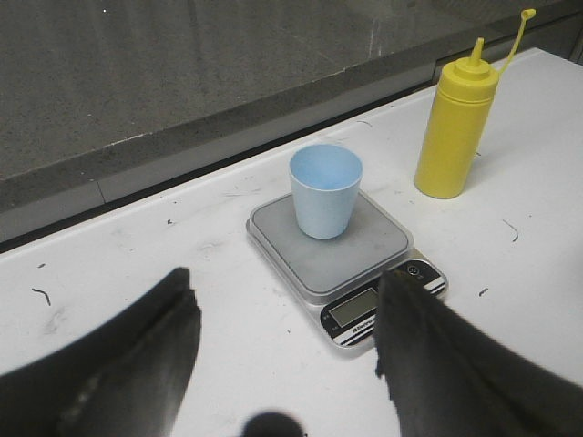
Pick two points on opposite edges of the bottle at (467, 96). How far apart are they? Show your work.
True size: about 6.2 cm
Endpoints: (438, 84), (490, 106)
Size in pixels = sqrt((490 - 438)^2 + (106 - 84)^2) = 56 px
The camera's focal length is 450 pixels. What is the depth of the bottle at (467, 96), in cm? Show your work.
Distance = focal length * true size / size in pixels = 450 * 6.2 / 56 = 49.8 cm
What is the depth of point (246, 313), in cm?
46.0
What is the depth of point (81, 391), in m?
0.065
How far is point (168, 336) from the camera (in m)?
0.092
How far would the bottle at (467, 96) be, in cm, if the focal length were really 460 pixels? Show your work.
Distance = focal length * true size / size in pixels = 460 * 6.2 / 56 = 50.9 cm
